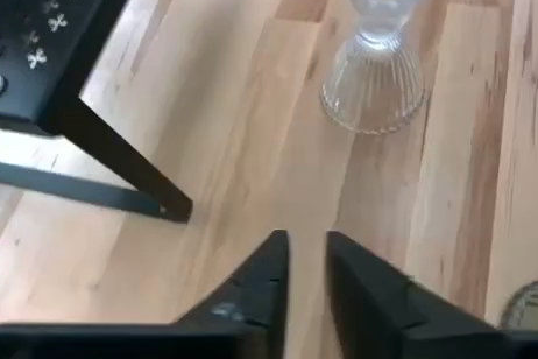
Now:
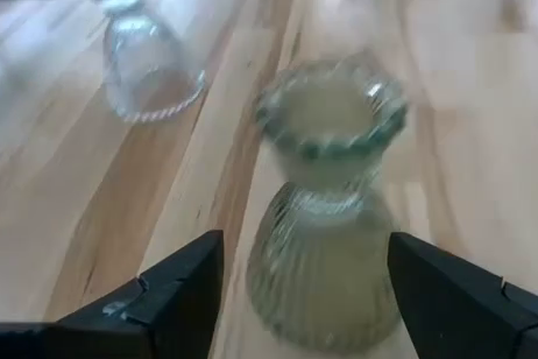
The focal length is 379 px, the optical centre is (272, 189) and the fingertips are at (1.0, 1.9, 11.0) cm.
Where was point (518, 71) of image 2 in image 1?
out of view
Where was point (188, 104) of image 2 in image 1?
[410, 118]
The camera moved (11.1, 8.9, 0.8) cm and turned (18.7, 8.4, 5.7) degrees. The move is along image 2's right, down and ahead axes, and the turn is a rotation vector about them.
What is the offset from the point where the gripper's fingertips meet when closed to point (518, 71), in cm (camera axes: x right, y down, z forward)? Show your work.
Same point in image 1: out of view, so can't triangulate
Depth by eye ~ 24.3 cm
Right of the camera ~ 16.0 cm
Down from the camera ~ -7.7 cm
Offset = (right, down, depth) - fingertips = (16.0, -7.7, 24.3) - (1.0, 1.9, 11.0) = (15.0, -9.6, 13.3) cm
If I closed now, would that point be between the fingertips? no
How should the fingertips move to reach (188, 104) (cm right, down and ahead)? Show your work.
Same point in image 1: (410, 118)
Lens distortion: small
Without the rotation = (410, 118) rotated by (-18.7, -8.4, -5.7) degrees = (347, 233)
Disparity in x = 347 - 188 = 159 px
Pixels from centre = 347 - 272 = 75 px
Depth = (focal length * move right - pixels from centre * move ahead) / disparity = (379 * 11.1 - 75 * 0.8) / 159 = (4206.9 - 60) / 159 = 4146.9 / 159 = 26.1 cm
Right of the camera = (x - centre x) * depth / focal length = (188 - 272) * 26.1 / 379 = -5.8 cm
Down from the camera = (y - centre y) * depth / focal length = (104 - 189) * 26.1 / 379 = -5.9 cm
Offset = (right, down, depth) - fingertips = (-5.8, -5.9, 26.1) - (1.0, 1.9, 11.0) = (-6.8, -7.8, 15.1) cm
If I closed now, would that point be between the fingertips? no
